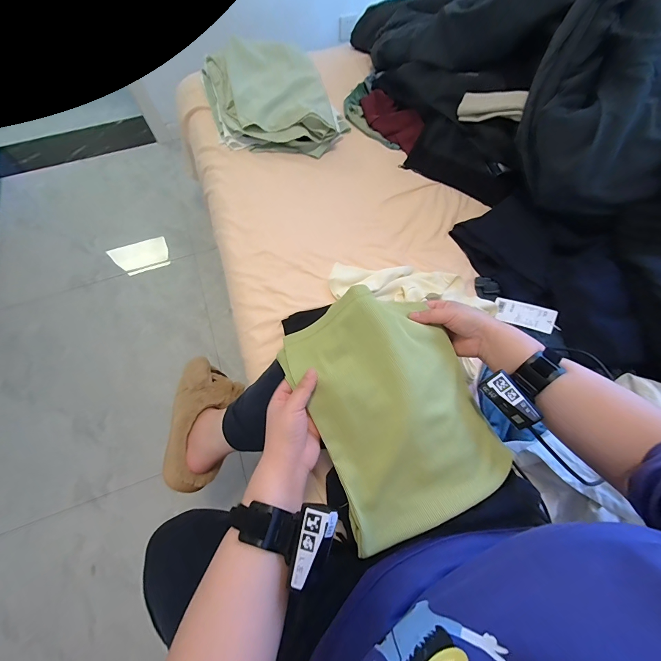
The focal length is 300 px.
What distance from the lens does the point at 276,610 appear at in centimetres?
26.9

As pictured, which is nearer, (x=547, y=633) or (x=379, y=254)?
(x=547, y=633)

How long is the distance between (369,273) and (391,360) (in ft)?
1.018

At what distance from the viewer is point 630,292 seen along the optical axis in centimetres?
52.6

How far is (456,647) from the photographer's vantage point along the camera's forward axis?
19.7 centimetres

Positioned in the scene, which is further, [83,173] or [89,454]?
[83,173]

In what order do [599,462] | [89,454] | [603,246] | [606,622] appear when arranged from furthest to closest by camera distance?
[89,454] → [603,246] → [599,462] → [606,622]

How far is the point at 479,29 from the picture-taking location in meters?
0.681

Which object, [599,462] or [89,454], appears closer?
[599,462]

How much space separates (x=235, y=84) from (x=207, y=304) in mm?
712

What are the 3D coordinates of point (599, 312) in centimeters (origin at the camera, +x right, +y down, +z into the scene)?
(47.9, -3.3, 53.8)

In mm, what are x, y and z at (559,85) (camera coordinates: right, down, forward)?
(434, -466, 573)

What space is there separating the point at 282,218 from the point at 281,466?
610 mm

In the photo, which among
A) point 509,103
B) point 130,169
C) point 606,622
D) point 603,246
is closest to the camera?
point 606,622

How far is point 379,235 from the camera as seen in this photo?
28.96 inches

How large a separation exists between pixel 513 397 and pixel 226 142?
3.002 ft

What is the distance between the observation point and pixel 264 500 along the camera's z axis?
0.303 meters

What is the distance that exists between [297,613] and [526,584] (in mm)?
275

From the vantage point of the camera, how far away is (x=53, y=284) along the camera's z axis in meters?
1.264

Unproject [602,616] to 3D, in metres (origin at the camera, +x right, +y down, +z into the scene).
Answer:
(0.162, 0.170, 0.180)

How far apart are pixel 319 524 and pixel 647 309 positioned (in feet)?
1.988

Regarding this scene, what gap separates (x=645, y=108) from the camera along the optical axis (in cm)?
53.9

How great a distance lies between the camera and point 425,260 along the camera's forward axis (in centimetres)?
70.5
